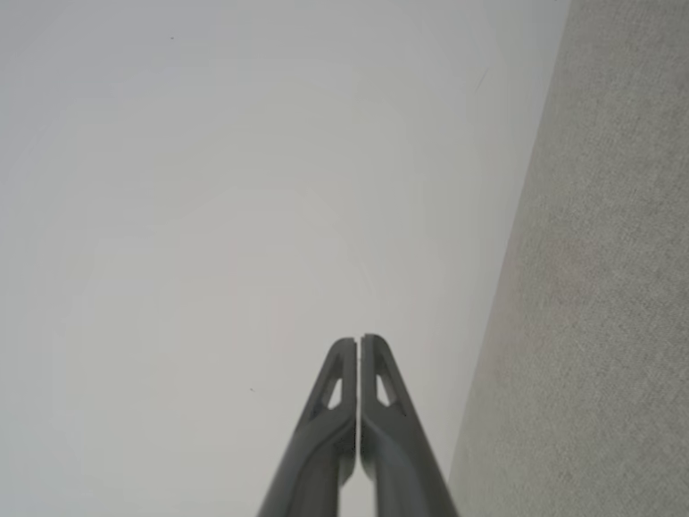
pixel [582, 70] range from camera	28.5 centimetres.
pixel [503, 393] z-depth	37.8 centimetres.
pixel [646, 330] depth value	19.6 centimetres.
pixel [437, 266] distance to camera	64.0 centimetres.
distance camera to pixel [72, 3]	47.5 centimetres.
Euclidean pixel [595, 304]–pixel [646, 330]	4.4 centimetres.
